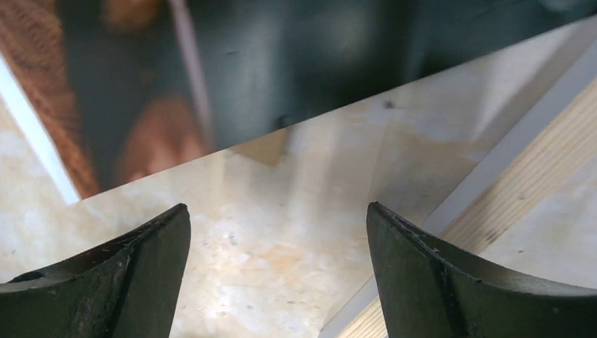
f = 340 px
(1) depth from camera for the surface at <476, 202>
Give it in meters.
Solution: 0.134
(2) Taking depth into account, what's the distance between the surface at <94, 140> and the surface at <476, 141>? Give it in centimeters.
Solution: 19.0
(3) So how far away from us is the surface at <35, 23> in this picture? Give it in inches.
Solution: 6.7
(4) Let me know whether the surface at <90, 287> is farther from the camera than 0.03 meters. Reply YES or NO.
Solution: YES
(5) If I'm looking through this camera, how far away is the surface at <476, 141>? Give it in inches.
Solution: 5.0
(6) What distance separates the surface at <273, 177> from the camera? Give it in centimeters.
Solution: 16.2
